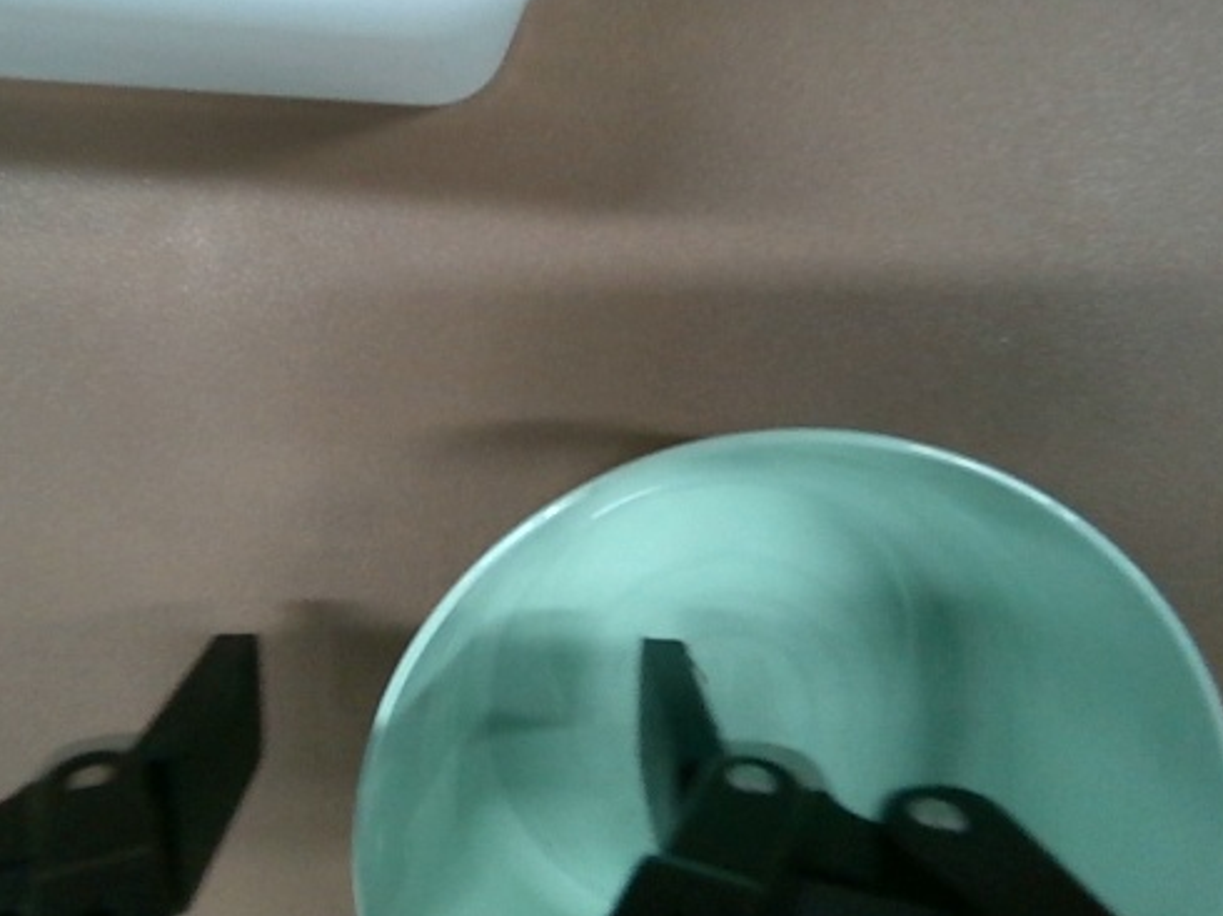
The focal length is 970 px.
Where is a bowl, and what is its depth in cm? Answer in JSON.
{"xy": [902, 595], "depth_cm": 16.9}
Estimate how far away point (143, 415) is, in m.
0.168
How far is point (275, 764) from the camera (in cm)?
17.5
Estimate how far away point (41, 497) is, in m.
0.170
